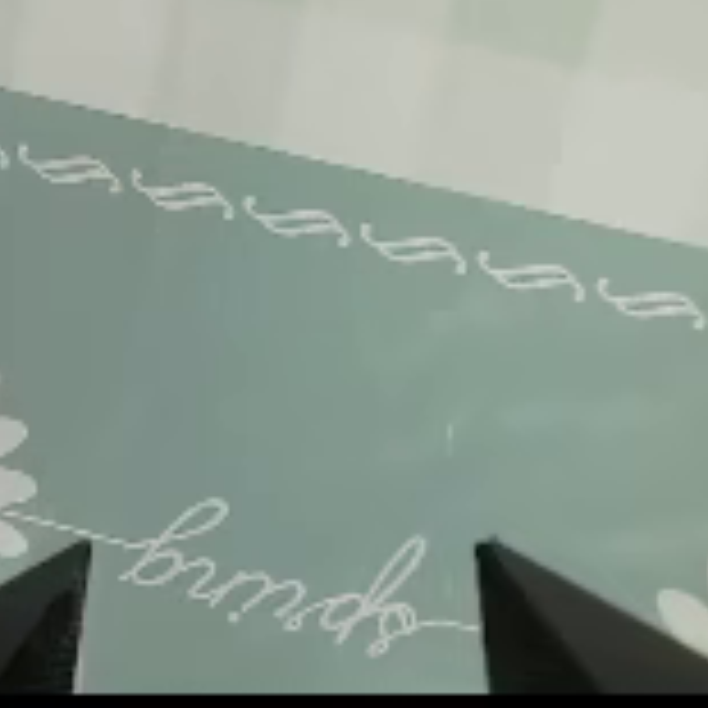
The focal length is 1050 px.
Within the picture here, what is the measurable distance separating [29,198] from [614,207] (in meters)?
0.17

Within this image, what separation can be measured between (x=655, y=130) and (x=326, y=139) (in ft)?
0.30

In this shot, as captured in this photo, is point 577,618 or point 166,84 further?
point 166,84

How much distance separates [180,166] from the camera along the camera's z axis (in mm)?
305

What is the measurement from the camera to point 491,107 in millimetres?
297

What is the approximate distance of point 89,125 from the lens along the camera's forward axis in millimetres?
303

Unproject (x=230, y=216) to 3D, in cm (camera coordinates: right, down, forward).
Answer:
(-3.6, -4.1, 30.8)

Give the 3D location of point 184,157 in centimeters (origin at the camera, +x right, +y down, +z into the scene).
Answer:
(-4.9, -5.8, 30.5)

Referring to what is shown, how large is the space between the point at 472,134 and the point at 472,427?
8.6 centimetres

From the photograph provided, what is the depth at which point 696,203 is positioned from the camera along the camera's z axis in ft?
0.99

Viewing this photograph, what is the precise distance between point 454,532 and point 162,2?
18.0 centimetres

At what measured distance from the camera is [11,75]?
300 millimetres

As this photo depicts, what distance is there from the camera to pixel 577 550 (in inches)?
12.87

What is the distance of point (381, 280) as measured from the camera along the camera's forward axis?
0.31 m

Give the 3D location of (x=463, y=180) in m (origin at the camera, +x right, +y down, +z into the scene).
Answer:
(0.031, -0.049, 0.303)

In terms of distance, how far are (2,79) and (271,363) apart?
115 millimetres

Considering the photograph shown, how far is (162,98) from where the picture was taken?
300 mm

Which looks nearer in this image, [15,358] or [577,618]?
[577,618]

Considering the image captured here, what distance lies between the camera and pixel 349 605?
335 millimetres

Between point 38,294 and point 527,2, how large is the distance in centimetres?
16.5
